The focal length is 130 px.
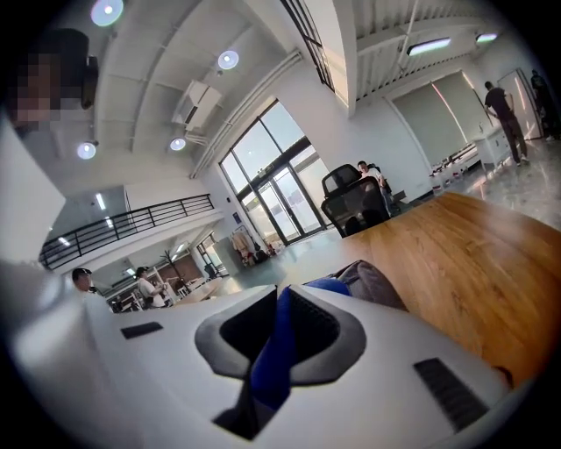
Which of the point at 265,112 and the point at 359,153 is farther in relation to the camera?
the point at 265,112

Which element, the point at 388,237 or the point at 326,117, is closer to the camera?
the point at 388,237

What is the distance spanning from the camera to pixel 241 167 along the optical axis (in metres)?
4.952

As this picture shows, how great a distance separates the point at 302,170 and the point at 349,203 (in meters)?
3.256

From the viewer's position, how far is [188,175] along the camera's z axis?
207.71 inches

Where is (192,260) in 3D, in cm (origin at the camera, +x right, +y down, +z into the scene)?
(-485.3, 220.4, 630.0)

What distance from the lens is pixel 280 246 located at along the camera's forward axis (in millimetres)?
4878

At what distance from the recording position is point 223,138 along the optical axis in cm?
435.4

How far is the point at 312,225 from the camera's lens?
432.7 cm

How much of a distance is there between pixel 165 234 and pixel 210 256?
309.6cm

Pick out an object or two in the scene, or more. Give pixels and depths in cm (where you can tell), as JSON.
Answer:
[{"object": "backpack", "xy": [376, 286], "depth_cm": 20.4}, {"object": "cloth", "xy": [278, 346]}]

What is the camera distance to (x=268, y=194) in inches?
187.09

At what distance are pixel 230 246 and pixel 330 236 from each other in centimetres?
431.7

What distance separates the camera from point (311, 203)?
13.427ft

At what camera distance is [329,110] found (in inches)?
108.23

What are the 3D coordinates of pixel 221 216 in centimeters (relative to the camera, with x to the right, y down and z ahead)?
(-272.4, -20.1, 572.6)

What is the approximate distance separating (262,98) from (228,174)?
325.2cm

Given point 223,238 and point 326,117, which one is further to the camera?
point 223,238
